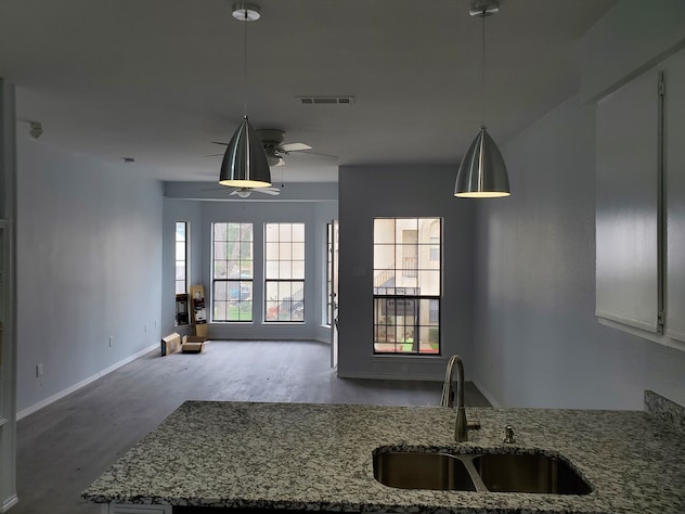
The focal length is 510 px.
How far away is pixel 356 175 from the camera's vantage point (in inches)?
263

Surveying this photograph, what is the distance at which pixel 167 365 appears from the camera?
7369 mm

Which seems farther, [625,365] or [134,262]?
[134,262]

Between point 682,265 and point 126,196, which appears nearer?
point 682,265

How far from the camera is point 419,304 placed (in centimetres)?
681

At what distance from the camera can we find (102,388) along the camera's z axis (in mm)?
6104

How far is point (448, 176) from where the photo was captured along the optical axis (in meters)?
6.62

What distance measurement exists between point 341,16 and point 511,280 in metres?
3.29

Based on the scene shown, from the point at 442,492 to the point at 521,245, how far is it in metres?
3.37

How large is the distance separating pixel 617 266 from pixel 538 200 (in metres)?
2.27

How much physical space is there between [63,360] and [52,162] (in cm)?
220

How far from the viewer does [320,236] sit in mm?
9525

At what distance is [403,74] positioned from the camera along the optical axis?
10.3ft

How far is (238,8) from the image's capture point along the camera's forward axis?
7.42 feet

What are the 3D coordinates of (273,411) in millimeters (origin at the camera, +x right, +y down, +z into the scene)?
(-304, 683, 2271)

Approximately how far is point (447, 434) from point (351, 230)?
4819 mm

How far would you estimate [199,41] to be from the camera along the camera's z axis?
2666mm

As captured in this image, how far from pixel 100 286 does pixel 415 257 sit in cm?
413

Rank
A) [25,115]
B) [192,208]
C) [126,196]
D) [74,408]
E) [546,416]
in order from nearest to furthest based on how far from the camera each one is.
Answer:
[546,416] → [25,115] → [74,408] → [126,196] → [192,208]

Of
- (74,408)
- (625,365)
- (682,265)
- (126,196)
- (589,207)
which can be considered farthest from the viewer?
(126,196)

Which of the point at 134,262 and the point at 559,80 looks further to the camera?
the point at 134,262

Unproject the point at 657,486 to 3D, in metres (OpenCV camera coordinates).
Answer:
(0.96, 0.70, 1.56)

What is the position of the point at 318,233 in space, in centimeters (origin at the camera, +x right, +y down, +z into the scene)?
(-45, -43, 956)
